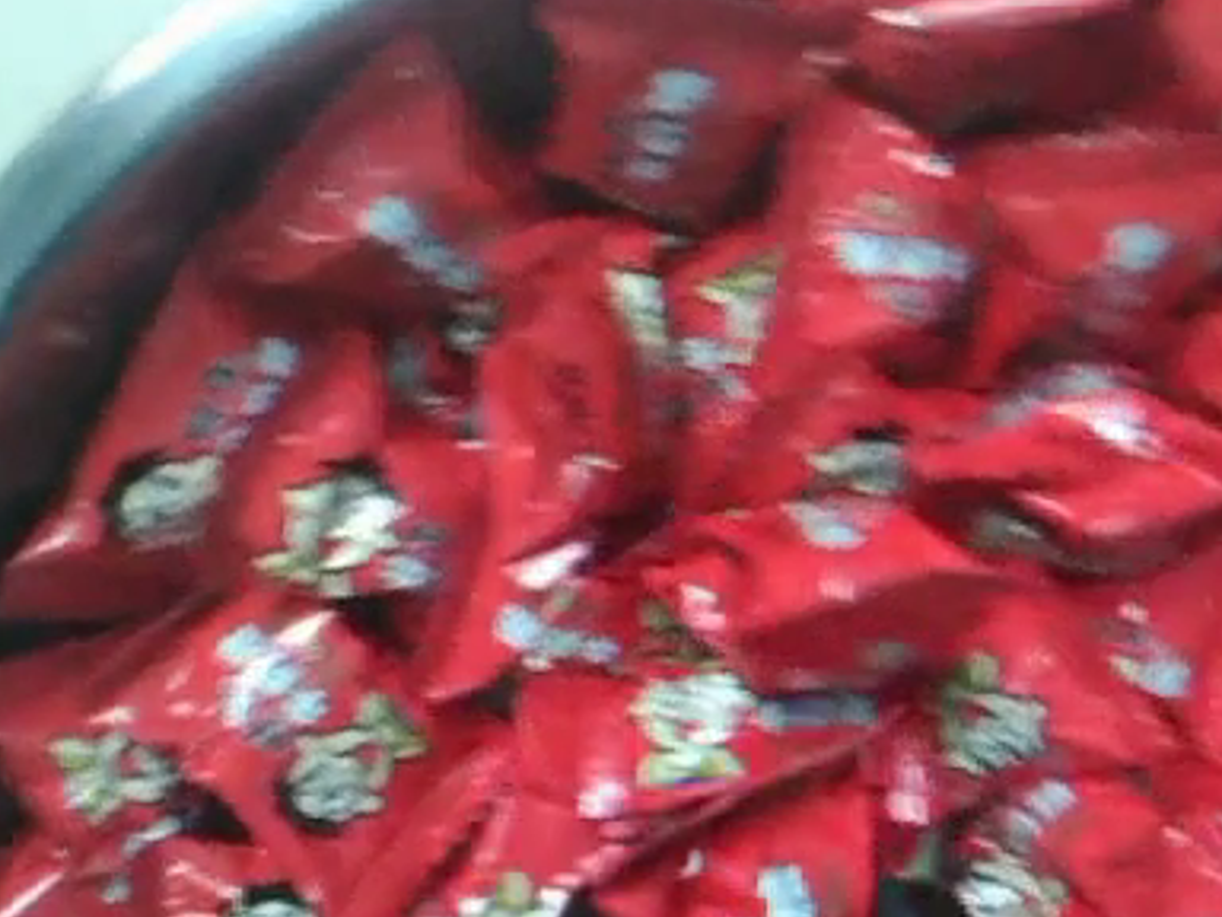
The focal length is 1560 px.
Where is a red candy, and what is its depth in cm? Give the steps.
Position in the image: (682, 78)
Opposite edges: (562, 88), (782, 123)
Apparent size = √((782 − 562)² + (123 − 88)²) = 223 px
Physical size ≈ 2.2 cm
Distance from the camera = focal length × physical size / apparent size = 1560 × 2.2 / 223 = 15.4 cm
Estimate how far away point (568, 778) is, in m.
0.163
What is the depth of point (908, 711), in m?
0.172
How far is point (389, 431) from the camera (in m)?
0.168
